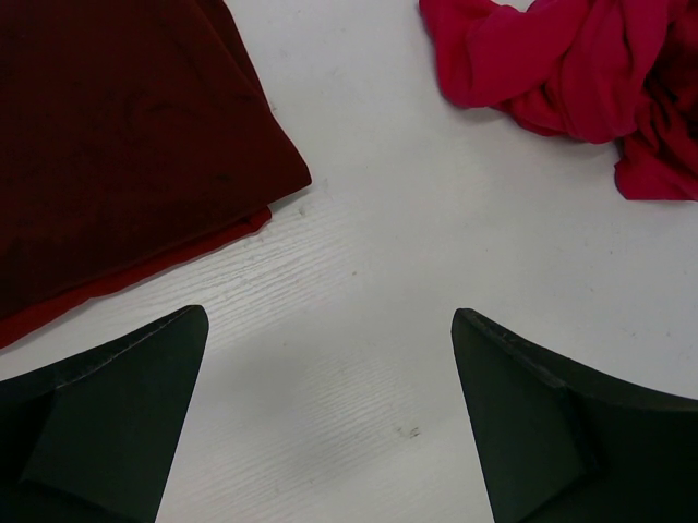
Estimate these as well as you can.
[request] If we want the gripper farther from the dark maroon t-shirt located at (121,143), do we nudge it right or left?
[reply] Right.
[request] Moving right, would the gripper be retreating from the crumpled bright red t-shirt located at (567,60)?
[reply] No.
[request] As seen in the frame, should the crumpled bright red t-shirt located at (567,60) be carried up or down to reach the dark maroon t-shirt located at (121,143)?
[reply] Down.
